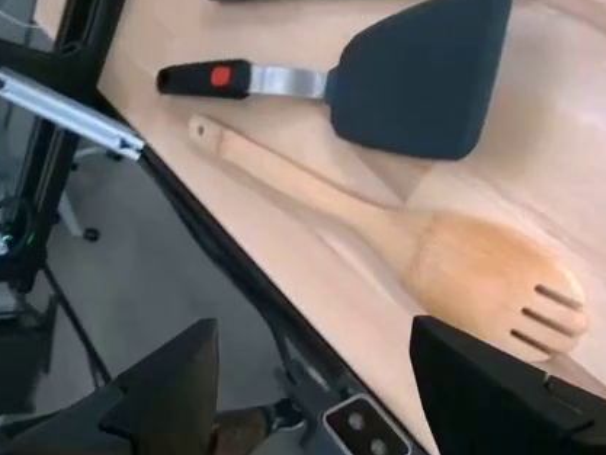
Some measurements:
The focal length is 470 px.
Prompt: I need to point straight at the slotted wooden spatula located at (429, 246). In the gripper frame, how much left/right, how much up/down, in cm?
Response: 7.0 right, 2.9 down

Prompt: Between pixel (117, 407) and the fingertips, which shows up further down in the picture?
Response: pixel (117, 407)

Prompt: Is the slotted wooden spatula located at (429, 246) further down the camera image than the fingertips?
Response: no

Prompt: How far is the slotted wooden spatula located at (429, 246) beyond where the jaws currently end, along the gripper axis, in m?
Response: 0.143

